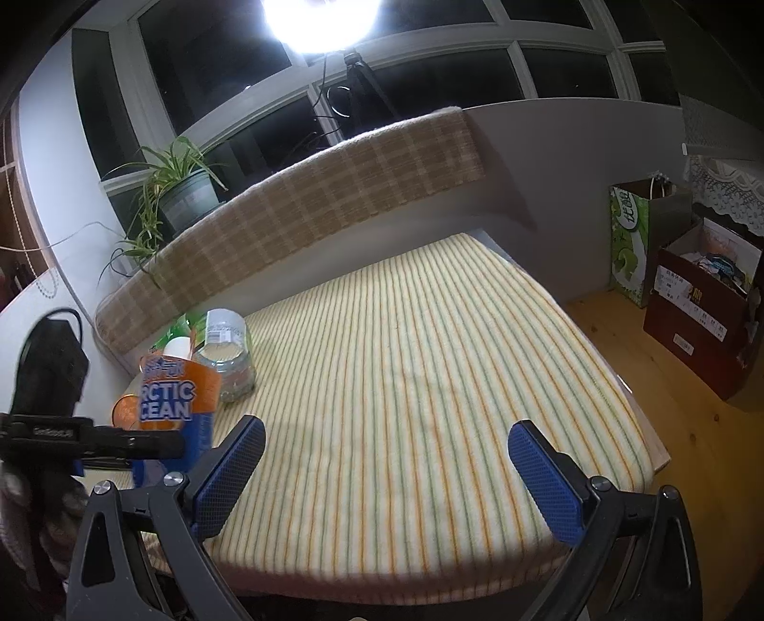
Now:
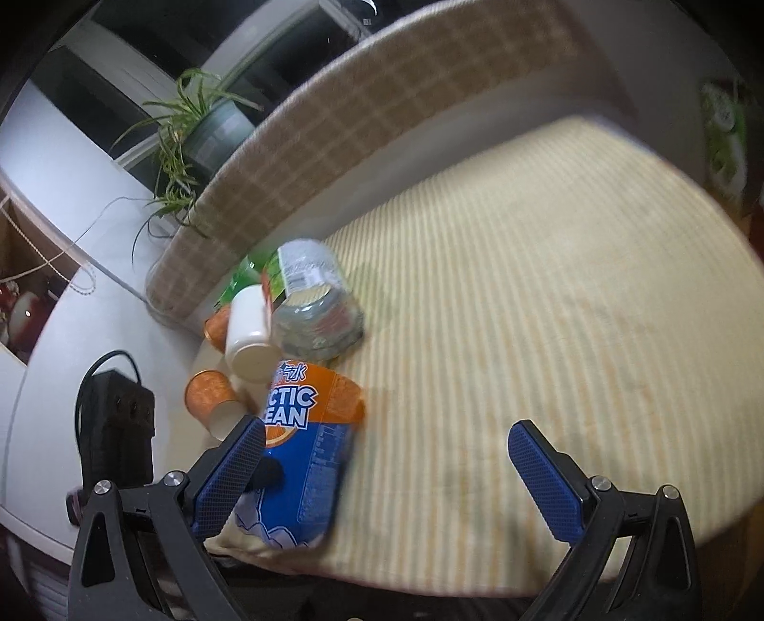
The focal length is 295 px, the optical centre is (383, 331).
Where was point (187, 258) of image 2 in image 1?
[138, 300]
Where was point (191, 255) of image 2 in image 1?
[141, 298]
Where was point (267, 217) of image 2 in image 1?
[208, 285]
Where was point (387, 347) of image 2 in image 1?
[267, 398]
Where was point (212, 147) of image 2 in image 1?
[181, 209]
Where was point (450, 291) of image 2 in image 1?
[318, 363]
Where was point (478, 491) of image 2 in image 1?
[303, 493]
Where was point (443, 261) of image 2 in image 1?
[321, 342]
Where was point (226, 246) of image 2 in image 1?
[171, 300]
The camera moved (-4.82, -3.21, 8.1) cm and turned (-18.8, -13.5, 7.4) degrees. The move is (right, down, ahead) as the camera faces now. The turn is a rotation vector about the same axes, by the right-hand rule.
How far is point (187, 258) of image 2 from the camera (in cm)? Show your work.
Same point in image 1: (138, 300)
Lens distortion: too large to triangulate
Depth ≈ 45.7 cm
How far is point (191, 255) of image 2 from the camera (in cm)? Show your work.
Same point in image 1: (141, 298)
Lens distortion: too large to triangulate
Depth ≈ 45.2 cm
